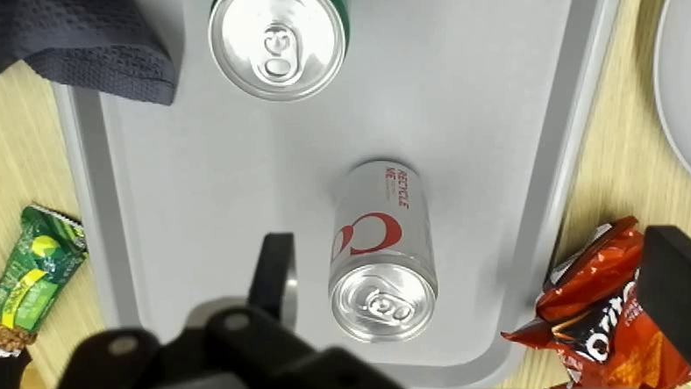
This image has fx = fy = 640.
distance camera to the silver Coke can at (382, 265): 12 inches
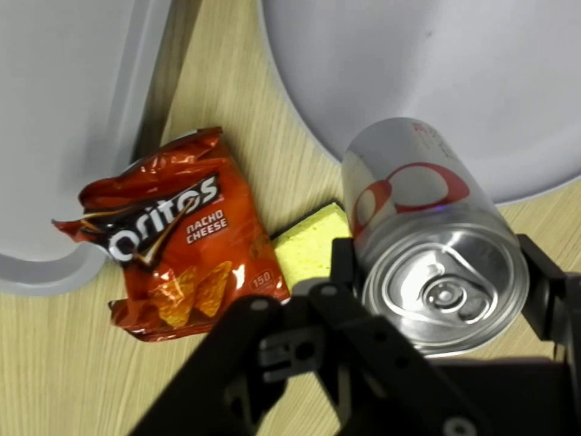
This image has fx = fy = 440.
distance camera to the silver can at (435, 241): 5 inches
